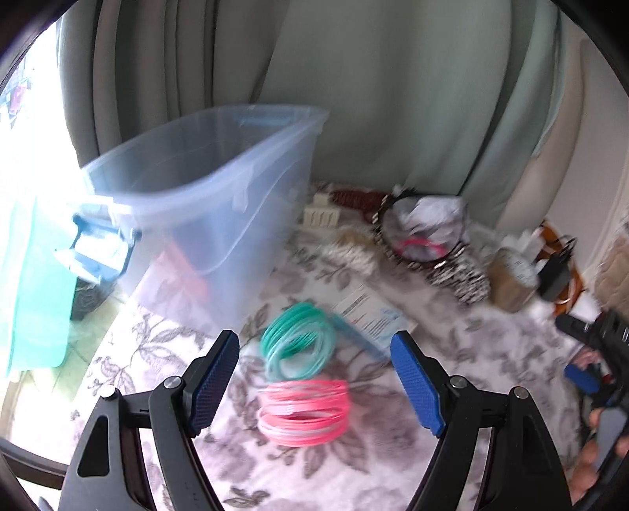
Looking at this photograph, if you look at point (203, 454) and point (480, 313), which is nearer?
point (203, 454)

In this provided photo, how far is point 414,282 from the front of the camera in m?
0.27

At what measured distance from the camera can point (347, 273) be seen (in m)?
0.28

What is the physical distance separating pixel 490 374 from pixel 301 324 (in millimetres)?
206

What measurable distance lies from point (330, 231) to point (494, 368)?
0.28 meters

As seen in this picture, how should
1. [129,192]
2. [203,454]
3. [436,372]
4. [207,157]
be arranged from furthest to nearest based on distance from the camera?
[207,157] → [129,192] → [203,454] → [436,372]

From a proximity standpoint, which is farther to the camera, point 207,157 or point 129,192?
point 207,157

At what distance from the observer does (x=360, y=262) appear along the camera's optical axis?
0.919ft

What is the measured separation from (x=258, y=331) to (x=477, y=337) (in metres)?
0.24

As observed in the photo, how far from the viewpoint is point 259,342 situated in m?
0.21

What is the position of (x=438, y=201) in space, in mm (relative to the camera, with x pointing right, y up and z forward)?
(162, 89, 278)

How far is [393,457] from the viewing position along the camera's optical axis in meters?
0.14

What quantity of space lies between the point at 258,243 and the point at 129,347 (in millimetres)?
176

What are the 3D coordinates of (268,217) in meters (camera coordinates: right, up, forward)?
(-0.042, 0.045, 0.208)

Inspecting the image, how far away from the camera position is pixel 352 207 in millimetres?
360

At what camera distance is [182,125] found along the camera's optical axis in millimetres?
245

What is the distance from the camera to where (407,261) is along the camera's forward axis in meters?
0.28
